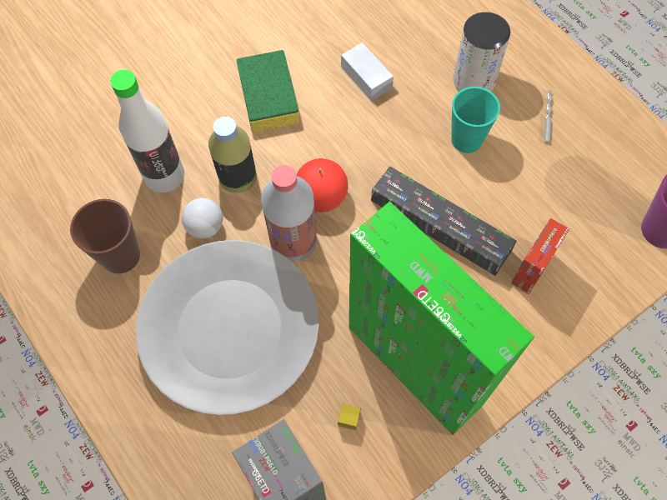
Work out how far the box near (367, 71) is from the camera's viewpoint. approx. 1162mm
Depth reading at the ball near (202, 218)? approx. 1040mm
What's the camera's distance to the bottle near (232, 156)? approx. 1028mm
